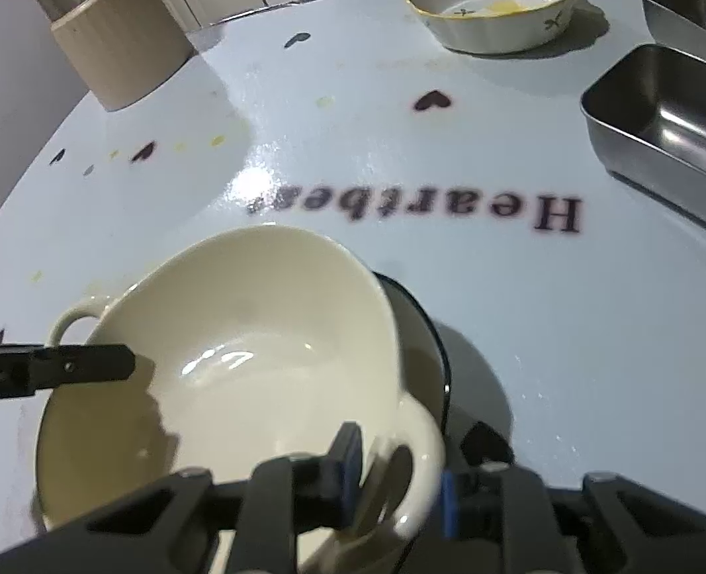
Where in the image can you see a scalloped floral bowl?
(495, 10)

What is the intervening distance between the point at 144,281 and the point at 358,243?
0.413 feet

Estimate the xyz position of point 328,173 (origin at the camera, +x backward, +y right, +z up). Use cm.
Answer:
(-33.7, -1.8, 7.9)

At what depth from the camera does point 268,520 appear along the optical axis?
0.231 ft

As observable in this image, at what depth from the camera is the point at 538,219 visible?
25.8 centimetres

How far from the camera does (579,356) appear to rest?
0.208 meters

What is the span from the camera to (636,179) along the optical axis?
238 millimetres

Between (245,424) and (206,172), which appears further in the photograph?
(206,172)

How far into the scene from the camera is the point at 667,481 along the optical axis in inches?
6.42

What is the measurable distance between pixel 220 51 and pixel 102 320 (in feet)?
1.485

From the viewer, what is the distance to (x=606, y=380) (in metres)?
0.198

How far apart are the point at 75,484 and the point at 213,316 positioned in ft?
0.335

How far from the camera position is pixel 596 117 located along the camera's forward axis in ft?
0.791

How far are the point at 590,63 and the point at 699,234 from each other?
0.587ft

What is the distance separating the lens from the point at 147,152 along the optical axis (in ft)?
1.501

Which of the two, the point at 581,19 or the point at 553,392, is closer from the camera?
the point at 553,392

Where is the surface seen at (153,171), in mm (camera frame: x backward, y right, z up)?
(-430, -189, 110)

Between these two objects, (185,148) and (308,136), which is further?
(185,148)
